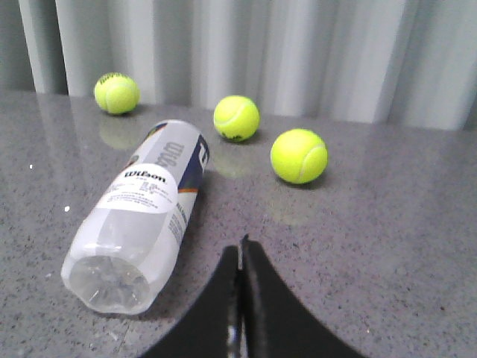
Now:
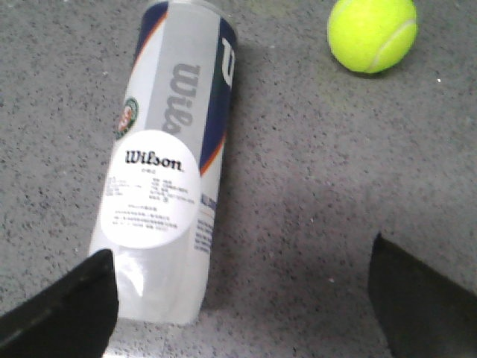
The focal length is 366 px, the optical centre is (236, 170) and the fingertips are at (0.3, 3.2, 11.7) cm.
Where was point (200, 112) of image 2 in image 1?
[182, 163]
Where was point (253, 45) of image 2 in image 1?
[219, 171]
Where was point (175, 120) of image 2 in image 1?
[165, 161]
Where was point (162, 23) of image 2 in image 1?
[162, 128]
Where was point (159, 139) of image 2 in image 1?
[152, 167]
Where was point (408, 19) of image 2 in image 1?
[318, 143]
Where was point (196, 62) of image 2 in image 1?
[182, 143]
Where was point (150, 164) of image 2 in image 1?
[143, 176]
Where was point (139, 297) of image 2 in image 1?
[120, 238]
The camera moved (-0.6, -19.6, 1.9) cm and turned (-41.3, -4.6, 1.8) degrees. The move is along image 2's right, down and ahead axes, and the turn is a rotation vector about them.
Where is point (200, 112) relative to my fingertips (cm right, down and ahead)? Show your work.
In image 1: (182, 163)
Lens distortion: small
Without the rotation = (182, 163) rotated by (41.3, 4.6, -1.8) degrees = (194, -160)
Shift in y = -160 - 112 = -272 px
Pixels from centre = -160 - 170 = -330 px
Depth = (focal length × move down - pixels from centre × move ahead) / shift = (366 × (-19.6) - (-330) × 1.9) / (-272) = (-7173.6 - (-627)) / (-272) = -6546.6 / (-272) = 24.1 cm
Right of the camera = (x - centre x) × depth / focal length = (200 - 236) × 24.1 / 366 = -2.4 cm
Down from the camera = (y - centre y) × depth / focal length = (112 - 170) × 24.1 / 366 = -3.8 cm
From the fingertips = (right, down, depth) - fingertips = (-2.4, -3.8, 24.1) - (0.3, 3.2, 11.7) = (-2.7, -7.0, 12.4) cm
Between the fingers? no
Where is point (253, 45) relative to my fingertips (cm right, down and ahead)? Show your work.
In image 1: (219, 171)
Lens distortion: small
Without the rotation = (219, 171) rotated by (41.3, 4.6, -1.8) degrees = (244, -150)
Shift in y = -150 - 45 = -195 px
Pixels from centre = -150 - 170 = -320 px
Depth = (focal length × move down - pixels from centre × move ahead) / shift = (366 × (-19.6) - (-320) × 1.9) / (-195) = (-7173.6 - (-608)) / (-195) = -6565.6 / (-195) = 33.7 cm
Right of the camera = (x - centre x) × depth / focal length = (253 - 236) × 33.7 / 366 = 1.6 cm
Down from the camera = (y - centre y) × depth / focal length = (45 - 170) × 33.7 / 366 = -11.5 cm
From the fingertips = (right, down, depth) - fingertips = (1.6, -11.5, 33.7) - (0.3, 3.2, 11.7) = (1.3, -14.7, 22.0) cm
Between the fingers? no
